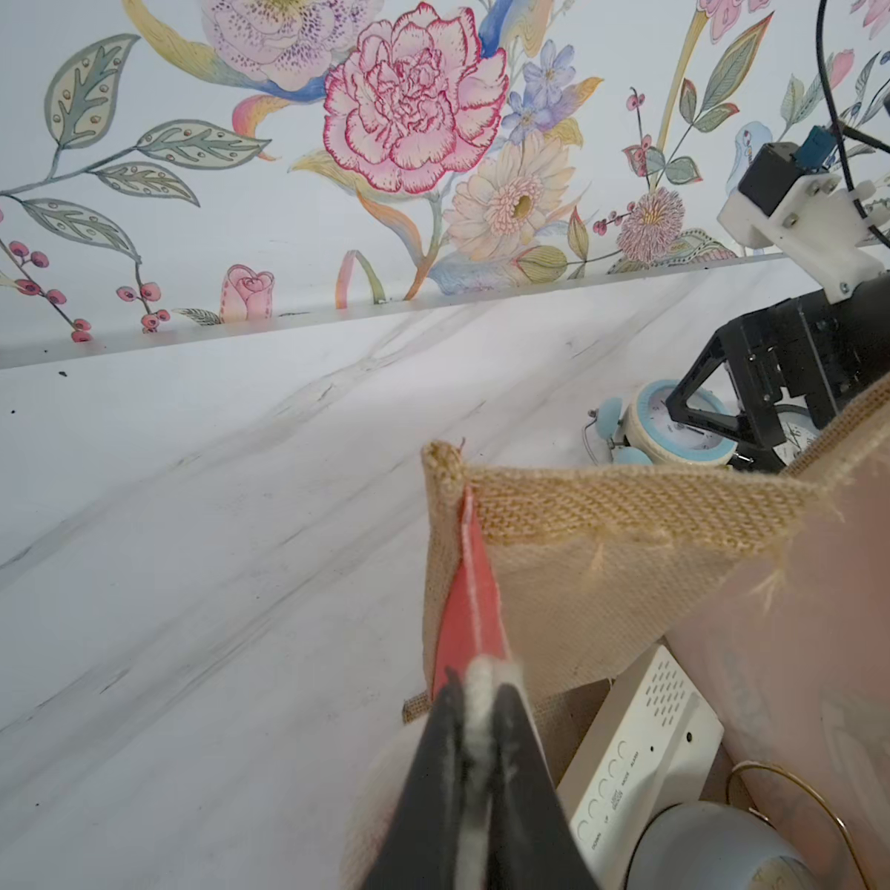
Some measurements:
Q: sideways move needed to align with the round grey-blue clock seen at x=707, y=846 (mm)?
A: 96 to the right
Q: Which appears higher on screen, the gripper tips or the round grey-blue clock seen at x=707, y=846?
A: The gripper tips.
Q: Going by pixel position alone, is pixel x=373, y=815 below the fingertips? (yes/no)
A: Yes.
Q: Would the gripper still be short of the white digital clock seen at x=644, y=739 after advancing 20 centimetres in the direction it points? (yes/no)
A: No.
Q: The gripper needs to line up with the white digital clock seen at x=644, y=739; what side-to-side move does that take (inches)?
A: 3.2 to the right
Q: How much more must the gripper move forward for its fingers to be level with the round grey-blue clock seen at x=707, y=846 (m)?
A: 0.053
